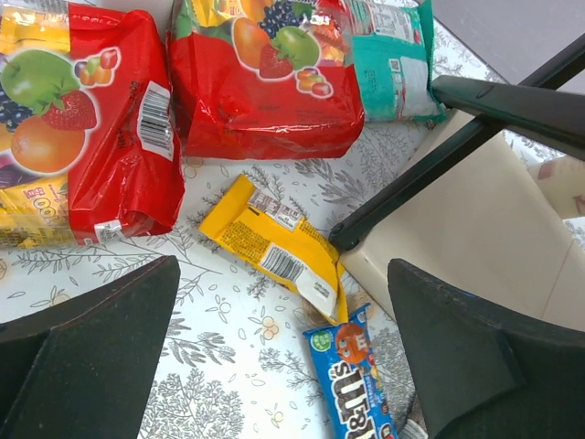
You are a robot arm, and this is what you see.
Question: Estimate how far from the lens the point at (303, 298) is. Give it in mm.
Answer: approx. 297 millimetres

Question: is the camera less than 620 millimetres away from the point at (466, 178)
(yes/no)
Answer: yes

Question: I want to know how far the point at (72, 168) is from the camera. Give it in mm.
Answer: approx. 183 millimetres

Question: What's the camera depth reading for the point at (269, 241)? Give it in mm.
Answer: approx. 265 millimetres

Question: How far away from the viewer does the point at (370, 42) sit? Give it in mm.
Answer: approx. 325 millimetres

